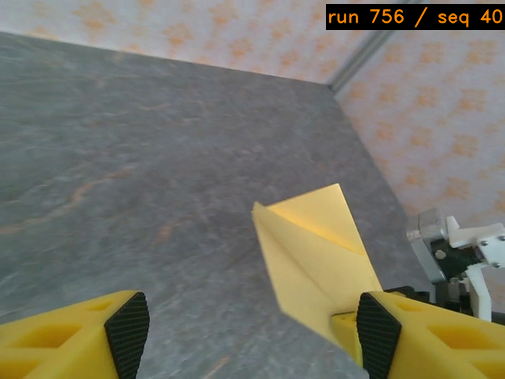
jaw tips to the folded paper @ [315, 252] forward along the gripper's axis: 13.9 cm.
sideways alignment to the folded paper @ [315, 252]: Right 5.2 cm.
